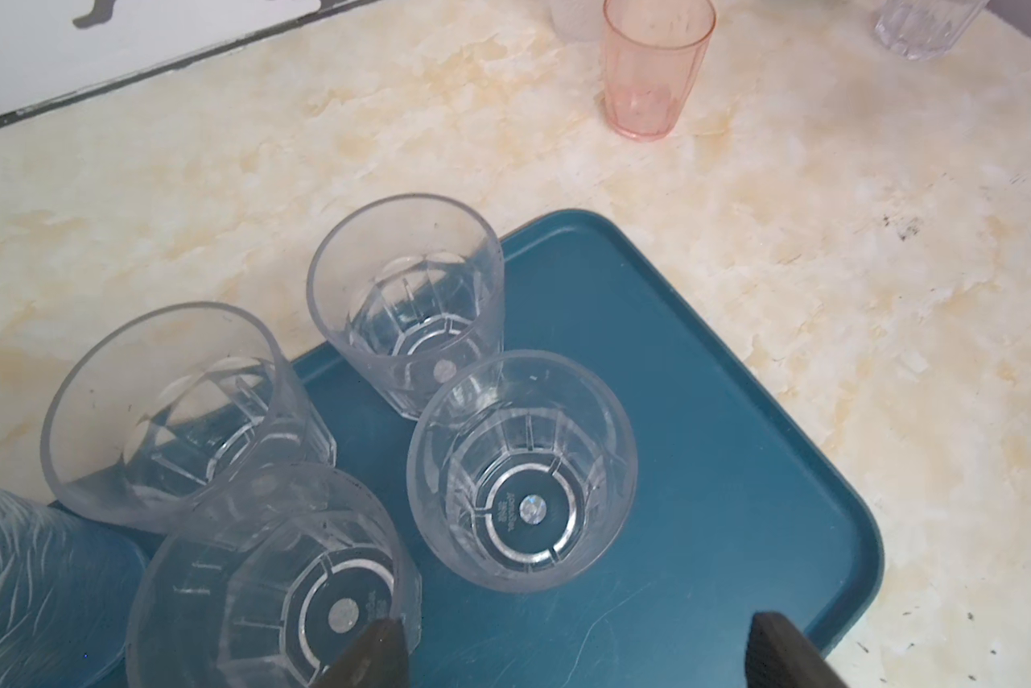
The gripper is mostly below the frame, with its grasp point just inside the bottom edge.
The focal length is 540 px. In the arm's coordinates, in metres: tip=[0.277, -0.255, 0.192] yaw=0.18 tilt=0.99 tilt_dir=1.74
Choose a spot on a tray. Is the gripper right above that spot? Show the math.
Tray: pixel (587, 681)
Where the gripper would land: (557, 666)
Error right in the image ≈ 0.014 m
Error up in the image ≈ -0.007 m
Image right, in the arm's axes = (cos(yaw), sin(yaw)) = (cos(0.18), sin(0.18)) = (0.984, 0.179)
Image up, in the arm's axes = (-sin(yaw), cos(yaw)) = (-0.179, 0.984)
Move = error right × image right + error up × image up = 0.014 × (0.984, 0.179) + (-0.007) × (-0.179, 0.984) = (0.015, -0.004) m
Goal = tip + move = (0.277, -0.255) + (0.015, -0.004) = (0.292, -0.259) m
Length of the move = √(0.015² + (-0.004)²) = 0.016 m
Lined up (within 0.02 m)? 0.016 < 0.02, so yes
